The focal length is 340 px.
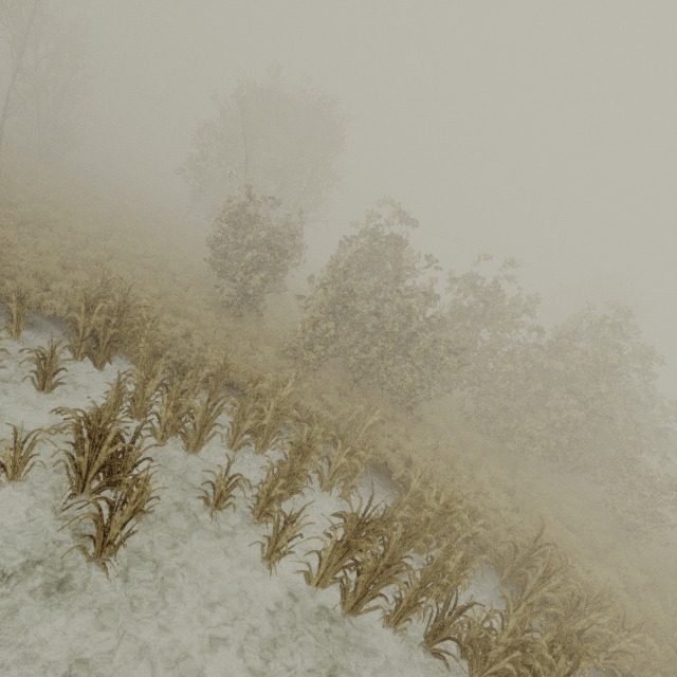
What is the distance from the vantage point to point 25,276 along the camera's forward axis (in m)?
9.65

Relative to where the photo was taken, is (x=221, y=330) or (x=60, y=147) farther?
(x=60, y=147)

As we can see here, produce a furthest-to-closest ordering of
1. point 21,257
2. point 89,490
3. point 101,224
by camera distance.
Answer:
point 101,224, point 21,257, point 89,490

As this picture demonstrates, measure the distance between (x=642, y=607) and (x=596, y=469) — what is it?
5.96 metres

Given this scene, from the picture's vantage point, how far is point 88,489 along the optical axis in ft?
17.0

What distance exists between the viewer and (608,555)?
400 inches

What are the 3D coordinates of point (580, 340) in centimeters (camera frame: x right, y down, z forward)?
(1218, 8, 1706)

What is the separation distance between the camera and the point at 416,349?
11.8 metres

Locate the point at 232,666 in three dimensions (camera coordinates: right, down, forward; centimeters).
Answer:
(-140, 434, 447)

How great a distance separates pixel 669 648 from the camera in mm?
7297

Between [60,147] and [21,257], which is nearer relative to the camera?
[21,257]

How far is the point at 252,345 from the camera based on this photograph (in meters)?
12.2

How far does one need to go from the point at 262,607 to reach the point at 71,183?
28859 millimetres

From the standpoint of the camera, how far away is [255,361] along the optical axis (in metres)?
11.2

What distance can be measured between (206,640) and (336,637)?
1.98m

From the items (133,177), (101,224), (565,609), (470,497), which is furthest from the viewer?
(133,177)

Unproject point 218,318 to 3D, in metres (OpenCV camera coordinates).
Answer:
(-4.66, -0.76, 13.13)

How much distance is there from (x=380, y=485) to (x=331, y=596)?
3303 mm

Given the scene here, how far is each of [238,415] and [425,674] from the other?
17.7 ft

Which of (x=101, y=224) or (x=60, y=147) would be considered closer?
(x=101, y=224)

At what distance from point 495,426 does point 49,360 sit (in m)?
14.6

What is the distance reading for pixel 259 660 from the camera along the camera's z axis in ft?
15.2
